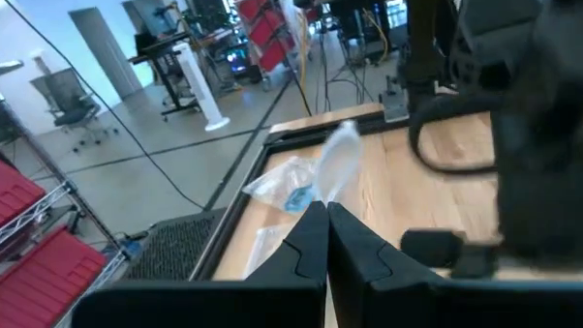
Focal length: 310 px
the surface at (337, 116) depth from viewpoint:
32.1 inches.
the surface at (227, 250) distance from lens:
20.4 inches.
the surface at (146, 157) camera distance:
135.5 inches.
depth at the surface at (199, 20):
174.7 inches.
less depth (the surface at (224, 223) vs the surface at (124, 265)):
The surface at (224, 223).
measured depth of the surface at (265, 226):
21.2 inches.
